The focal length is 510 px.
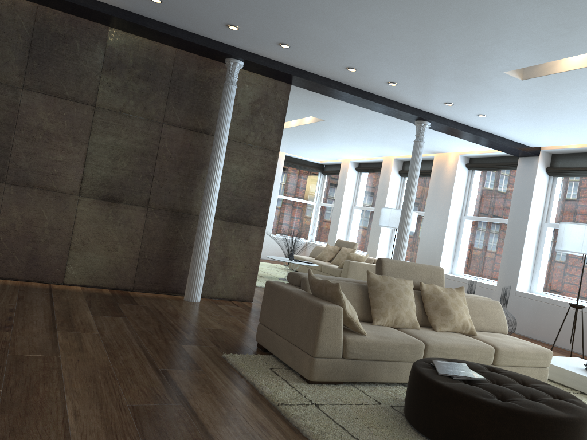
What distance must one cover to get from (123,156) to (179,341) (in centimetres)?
257

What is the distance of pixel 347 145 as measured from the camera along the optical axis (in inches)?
434

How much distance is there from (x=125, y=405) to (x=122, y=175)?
11.8 ft

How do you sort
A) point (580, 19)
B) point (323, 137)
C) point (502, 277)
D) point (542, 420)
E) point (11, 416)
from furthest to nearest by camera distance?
point (323, 137), point (502, 277), point (580, 19), point (542, 420), point (11, 416)

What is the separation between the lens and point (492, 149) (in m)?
8.84

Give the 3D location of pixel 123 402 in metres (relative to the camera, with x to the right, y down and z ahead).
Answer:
(-0.92, 0.98, 2.74)

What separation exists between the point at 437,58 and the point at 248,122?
245 cm

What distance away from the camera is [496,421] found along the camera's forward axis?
2.67m

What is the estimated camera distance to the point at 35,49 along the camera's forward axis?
5.32 metres

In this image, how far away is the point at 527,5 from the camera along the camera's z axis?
375cm

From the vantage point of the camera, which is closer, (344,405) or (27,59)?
(344,405)

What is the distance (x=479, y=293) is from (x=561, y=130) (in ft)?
10.5

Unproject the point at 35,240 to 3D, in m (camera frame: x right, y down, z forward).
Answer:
(-2.77, 0.22, 5.45)

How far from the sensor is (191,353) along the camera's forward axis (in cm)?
386

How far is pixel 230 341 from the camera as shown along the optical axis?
4.45 meters

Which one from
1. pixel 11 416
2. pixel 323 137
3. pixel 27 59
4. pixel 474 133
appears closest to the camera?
pixel 11 416

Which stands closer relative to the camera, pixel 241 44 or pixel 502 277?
pixel 241 44

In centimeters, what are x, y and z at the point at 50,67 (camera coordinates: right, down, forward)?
(-258, -162, 540)

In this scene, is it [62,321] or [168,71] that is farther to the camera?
[168,71]

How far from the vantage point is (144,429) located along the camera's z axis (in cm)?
246

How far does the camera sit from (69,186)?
5.56m

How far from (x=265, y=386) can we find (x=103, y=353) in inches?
45.1

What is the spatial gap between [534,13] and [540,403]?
111 inches
